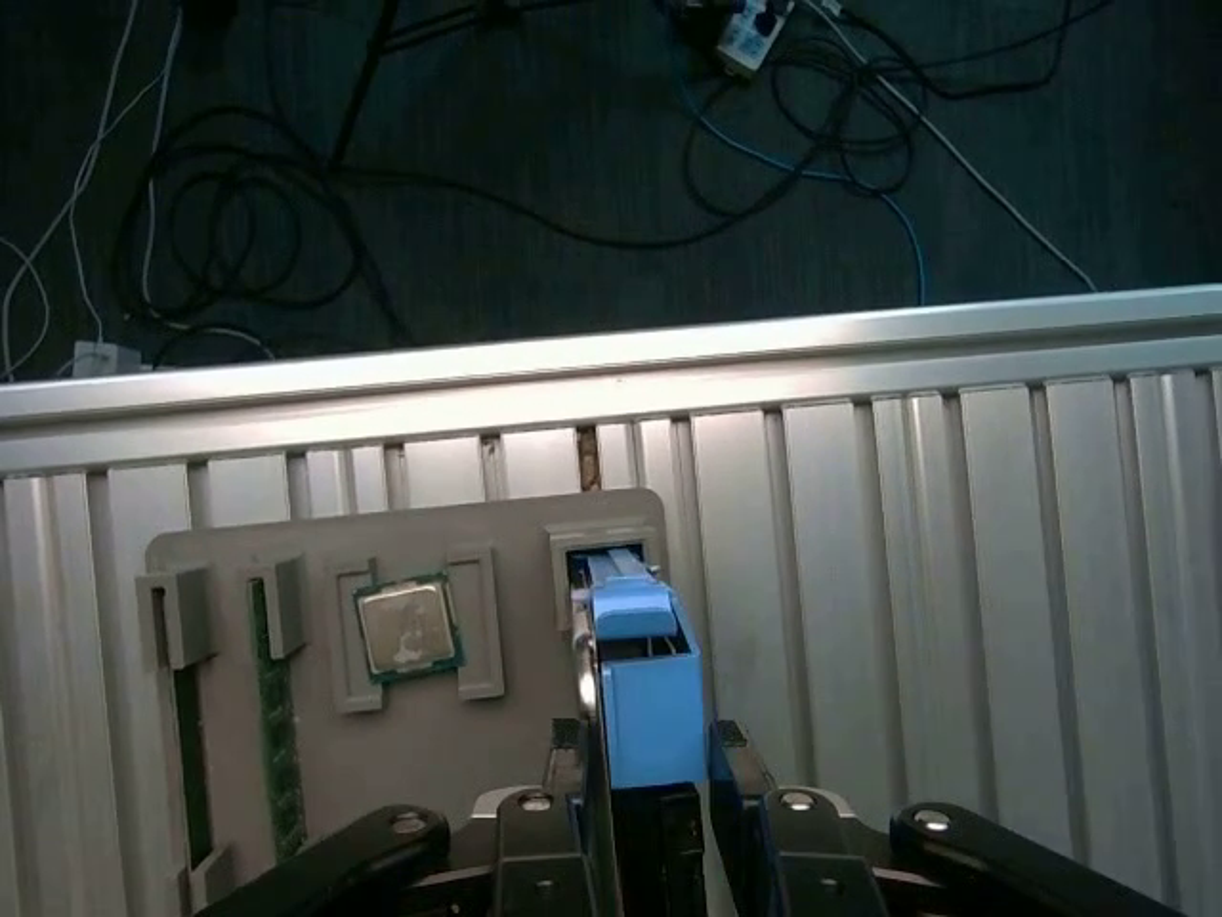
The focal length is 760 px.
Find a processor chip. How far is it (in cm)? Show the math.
Position in the image: (405, 616)
Edge pixels: (399, 583), (417, 673)
Size in the image = sqrt((417 - 399)^2 + (673 - 583)^2) = 92 px
Real size: about 3.6 cm
Distance = focal length * real size / size in the image = 760 * 3.6 / 92 = 29.7 cm
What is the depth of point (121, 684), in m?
0.304
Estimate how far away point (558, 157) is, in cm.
118.2
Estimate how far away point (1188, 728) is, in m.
0.335
